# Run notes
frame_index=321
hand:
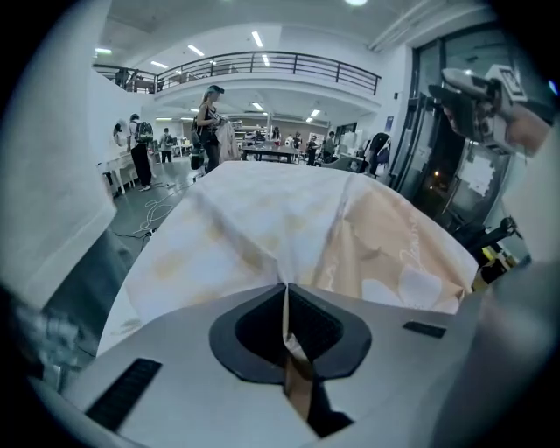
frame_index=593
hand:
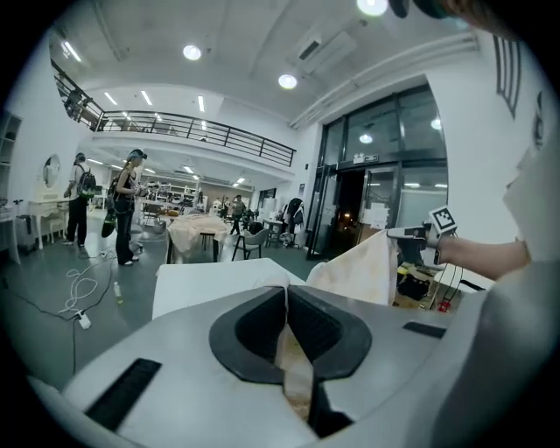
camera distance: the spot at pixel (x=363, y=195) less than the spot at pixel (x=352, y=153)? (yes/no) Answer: yes
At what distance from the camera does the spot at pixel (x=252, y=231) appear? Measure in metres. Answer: It's 3.89 metres away.
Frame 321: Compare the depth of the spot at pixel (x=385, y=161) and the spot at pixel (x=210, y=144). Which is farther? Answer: Farther: the spot at pixel (x=385, y=161)
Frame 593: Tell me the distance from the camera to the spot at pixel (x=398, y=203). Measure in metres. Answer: I'd estimate 2.02 metres.
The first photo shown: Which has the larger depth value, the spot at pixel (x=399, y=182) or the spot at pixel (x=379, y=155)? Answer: The spot at pixel (x=379, y=155) is farther.
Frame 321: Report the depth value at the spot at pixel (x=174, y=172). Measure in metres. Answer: Looks like 2.93 metres.
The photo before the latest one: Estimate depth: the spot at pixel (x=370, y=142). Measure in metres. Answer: I'd say 2.86 metres.
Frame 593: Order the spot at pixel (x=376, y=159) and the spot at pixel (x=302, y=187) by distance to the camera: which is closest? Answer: The nearer one is the spot at pixel (x=376, y=159).
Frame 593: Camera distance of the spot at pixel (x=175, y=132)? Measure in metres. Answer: The depth is 3.04 metres.
